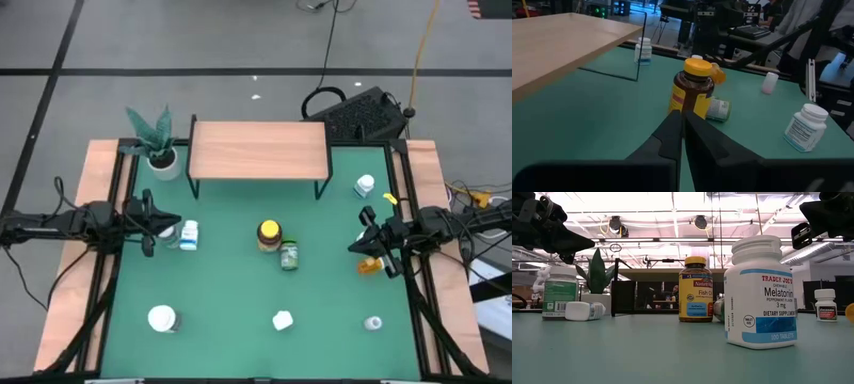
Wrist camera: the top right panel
- L/R offset to the green bottle at (x=717, y=109) from the tips, in mm? Tell me briefly.
- Close to 96 mm to the right.
- How far the fingers are from the amber bottle at (x=694, y=89), in mm? Tell me briefly.
- Close to 209 mm.
- please estimate depth for the green bottle at (x=717, y=109)
(Unit: mm) Tell me briefly.
- Roughly 401 mm.
